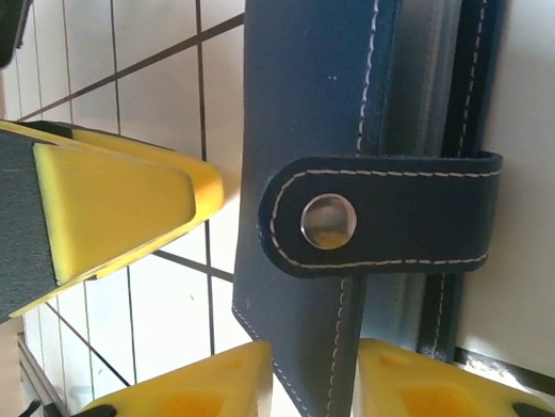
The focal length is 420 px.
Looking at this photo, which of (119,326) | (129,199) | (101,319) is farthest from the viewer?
(101,319)

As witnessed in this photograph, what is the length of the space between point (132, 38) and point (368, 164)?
207mm

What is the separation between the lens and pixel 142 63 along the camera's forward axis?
0.225 meters

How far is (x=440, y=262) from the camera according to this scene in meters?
0.070

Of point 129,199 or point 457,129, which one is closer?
point 457,129

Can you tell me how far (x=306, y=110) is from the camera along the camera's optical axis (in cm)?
9.2

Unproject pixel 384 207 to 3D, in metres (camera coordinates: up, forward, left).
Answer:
(0.000, 0.067, -0.017)

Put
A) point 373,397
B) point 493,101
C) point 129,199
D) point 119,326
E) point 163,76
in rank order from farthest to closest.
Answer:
point 119,326
point 163,76
point 129,199
point 493,101
point 373,397

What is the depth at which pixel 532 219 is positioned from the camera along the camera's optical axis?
84 mm

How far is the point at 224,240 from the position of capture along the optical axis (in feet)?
0.583

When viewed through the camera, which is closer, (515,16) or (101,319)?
(515,16)

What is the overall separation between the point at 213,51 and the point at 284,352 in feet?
0.405

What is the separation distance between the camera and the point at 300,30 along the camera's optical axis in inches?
3.64

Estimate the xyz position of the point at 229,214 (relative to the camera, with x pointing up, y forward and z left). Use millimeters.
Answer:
(-3, 172, 19)

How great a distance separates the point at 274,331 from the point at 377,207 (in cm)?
5.8

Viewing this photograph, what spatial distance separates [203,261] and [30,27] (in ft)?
1.191

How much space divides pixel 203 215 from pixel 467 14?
0.343 feet

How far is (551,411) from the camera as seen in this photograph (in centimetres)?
5.9

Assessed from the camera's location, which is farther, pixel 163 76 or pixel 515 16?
pixel 163 76

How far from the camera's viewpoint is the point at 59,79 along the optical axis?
35.3 cm

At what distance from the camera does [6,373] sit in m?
0.648

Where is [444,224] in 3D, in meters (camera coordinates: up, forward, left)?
(-0.003, 0.069, -0.028)

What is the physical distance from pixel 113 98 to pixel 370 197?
0.236m
